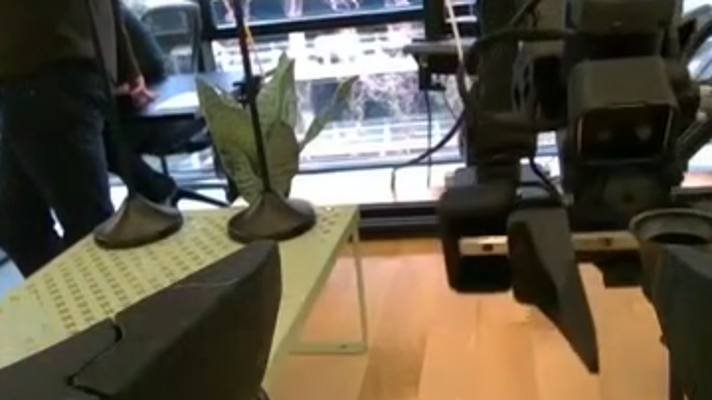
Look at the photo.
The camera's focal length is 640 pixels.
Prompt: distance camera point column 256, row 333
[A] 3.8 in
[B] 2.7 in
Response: [A]

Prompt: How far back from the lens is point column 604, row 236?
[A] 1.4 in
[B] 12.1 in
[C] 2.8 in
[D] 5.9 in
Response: [B]

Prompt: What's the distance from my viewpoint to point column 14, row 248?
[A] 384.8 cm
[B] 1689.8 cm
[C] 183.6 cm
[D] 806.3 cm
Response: [C]

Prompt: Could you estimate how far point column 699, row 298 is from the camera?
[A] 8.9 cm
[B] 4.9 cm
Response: [A]

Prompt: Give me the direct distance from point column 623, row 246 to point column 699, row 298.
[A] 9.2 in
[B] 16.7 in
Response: [A]

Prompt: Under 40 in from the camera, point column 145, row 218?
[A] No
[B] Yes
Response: [B]

